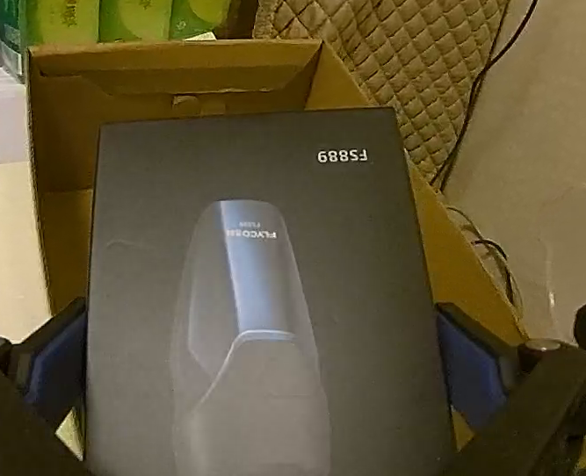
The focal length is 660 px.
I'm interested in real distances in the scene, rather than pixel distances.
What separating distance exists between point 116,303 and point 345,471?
0.195 ft

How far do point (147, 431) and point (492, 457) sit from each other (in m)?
0.076

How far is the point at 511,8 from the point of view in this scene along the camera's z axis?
88.3cm

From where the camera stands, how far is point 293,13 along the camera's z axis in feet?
2.431

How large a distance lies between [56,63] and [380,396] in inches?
13.25

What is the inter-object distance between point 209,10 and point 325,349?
0.580 metres

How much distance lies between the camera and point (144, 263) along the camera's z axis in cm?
14.3

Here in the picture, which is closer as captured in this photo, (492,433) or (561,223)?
(492,433)

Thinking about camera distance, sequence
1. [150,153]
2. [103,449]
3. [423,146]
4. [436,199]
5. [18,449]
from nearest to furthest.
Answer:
1. [18,449]
2. [103,449]
3. [150,153]
4. [436,199]
5. [423,146]

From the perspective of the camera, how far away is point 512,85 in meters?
0.927

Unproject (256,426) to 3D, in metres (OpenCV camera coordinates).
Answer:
(-0.007, 0.038, 0.127)

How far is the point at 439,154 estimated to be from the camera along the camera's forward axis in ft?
3.349

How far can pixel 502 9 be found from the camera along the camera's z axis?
87.7 centimetres

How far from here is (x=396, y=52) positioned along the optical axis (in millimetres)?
854

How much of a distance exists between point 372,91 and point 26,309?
2.002 feet

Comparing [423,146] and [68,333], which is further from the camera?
[423,146]

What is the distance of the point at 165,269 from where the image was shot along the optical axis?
0.142m

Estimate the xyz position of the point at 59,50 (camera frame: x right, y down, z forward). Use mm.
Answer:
(-148, -116, 383)

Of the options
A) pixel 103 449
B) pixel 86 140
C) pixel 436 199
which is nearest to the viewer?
pixel 103 449

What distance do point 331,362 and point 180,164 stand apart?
2.32 inches

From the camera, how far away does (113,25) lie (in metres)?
0.569

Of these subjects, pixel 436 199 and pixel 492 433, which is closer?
pixel 492 433

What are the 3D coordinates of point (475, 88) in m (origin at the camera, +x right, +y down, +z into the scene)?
(0.290, -0.231, 0.988)
